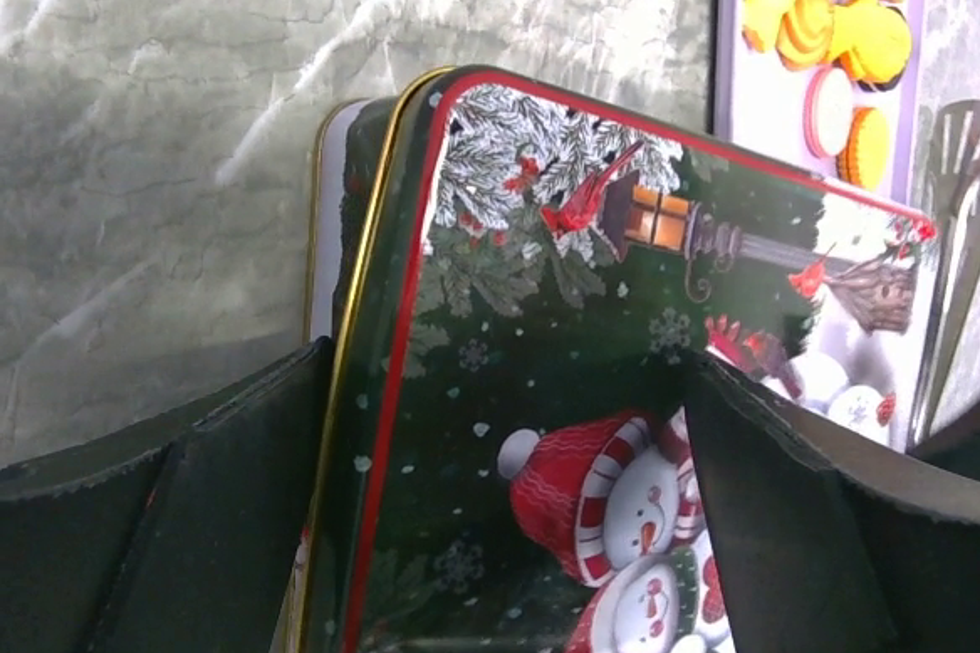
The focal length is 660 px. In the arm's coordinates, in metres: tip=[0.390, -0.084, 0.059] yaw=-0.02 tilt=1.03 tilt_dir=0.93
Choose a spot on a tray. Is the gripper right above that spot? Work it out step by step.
Tray: at (755, 84)
Where the gripper would land: (508, 361)
Error right in the picture ~ 0.178 m
Error up in the picture ~ 0.090 m
Picture right, in the arm's axes = (cos(yaw), sin(yaw)) = (cos(-0.02), sin(-0.02)) = (1.000, -0.020)
Picture up, in the arm's axes = (-sin(yaw), cos(yaw)) = (0.020, 1.000)
Move = error right * picture right + error up * picture up = 0.178 * (1.000, -0.020) + 0.090 * (0.020, 1.000) = (0.180, 0.086) m
Goal = tip + move = (0.390, -0.084) + (0.180, 0.086) = (0.570, 0.002) m
Distance to move = sqrt(0.180**2 + 0.086**2) = 0.199 m
Lined up (within 0.02 m)? 0.199 >= 0.02, so no
